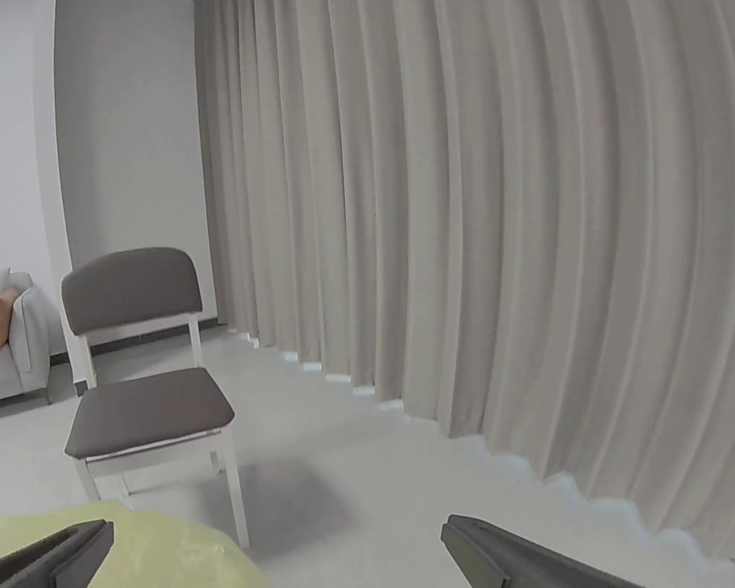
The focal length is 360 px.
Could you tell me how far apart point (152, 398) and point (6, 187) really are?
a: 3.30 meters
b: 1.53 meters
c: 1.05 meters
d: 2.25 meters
d: 2.25 meters
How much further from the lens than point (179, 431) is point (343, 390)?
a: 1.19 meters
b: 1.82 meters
a: 1.19 meters
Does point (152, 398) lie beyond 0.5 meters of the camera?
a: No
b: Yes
b: Yes
